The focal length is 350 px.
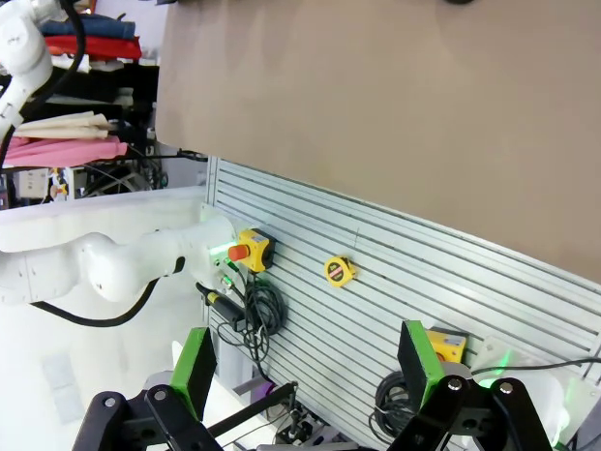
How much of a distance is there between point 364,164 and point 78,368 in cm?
205.0

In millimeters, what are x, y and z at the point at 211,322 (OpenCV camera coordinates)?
(-287, 313, 1078)

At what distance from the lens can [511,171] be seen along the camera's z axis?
0.341 metres

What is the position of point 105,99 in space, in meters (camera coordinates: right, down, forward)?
(-0.952, -0.623, 1.463)

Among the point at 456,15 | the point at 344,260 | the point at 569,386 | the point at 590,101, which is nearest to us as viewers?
the point at 590,101

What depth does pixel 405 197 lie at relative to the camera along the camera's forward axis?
0.441 m

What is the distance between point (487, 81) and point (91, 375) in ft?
7.513

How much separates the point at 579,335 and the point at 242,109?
2.295 ft

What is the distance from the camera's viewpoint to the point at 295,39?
1.702 feet

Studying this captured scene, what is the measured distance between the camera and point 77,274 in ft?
2.108

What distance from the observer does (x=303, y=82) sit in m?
0.523

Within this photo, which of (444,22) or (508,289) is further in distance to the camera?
(508,289)

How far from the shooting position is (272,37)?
0.551 m

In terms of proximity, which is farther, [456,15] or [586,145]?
[456,15]

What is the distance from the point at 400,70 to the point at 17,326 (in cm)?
201.5

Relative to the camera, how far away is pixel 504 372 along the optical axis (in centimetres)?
46.7

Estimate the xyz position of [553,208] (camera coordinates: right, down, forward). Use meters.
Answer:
(0.275, -0.020, 0.313)

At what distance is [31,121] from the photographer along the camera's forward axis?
4.200 feet

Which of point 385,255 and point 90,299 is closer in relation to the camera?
point 385,255

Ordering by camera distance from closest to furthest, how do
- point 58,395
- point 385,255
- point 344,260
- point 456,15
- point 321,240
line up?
point 456,15, point 385,255, point 344,260, point 321,240, point 58,395

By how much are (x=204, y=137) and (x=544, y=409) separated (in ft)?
2.713

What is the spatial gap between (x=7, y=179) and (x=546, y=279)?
13.746 ft

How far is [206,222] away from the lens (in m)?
0.901
